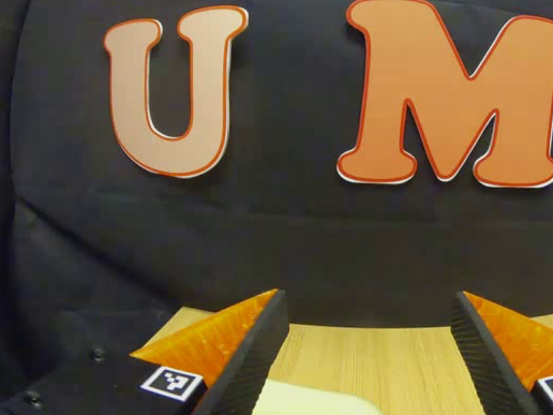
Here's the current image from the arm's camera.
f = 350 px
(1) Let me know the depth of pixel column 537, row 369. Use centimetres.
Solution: 7.9 centimetres
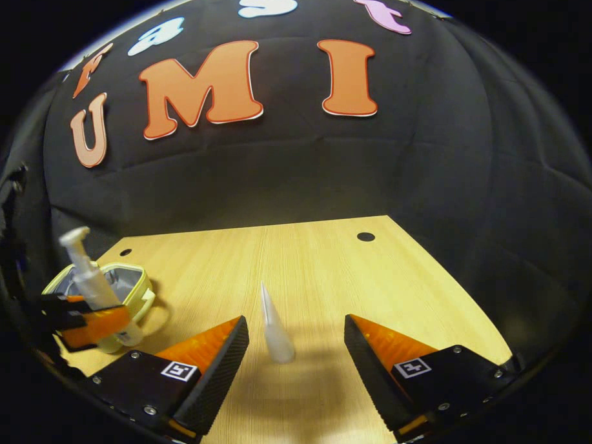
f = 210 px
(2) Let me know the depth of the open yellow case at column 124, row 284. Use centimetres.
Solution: 37.4 centimetres
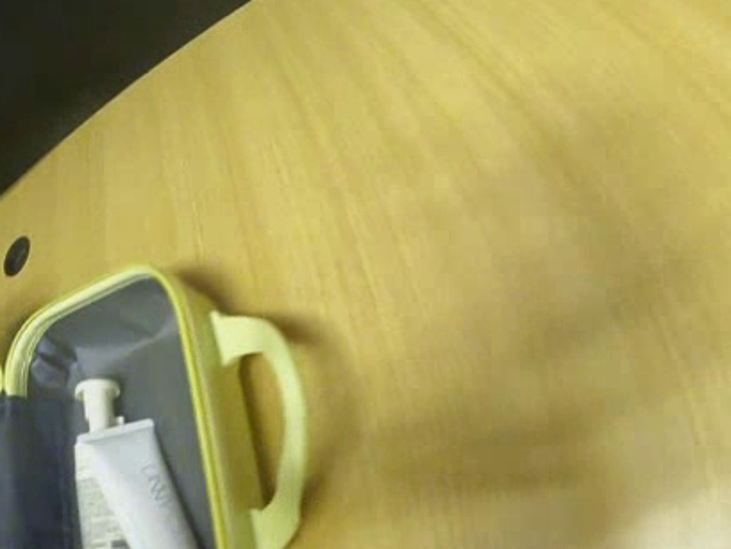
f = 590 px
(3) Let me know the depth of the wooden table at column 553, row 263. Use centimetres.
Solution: 33.4 centimetres
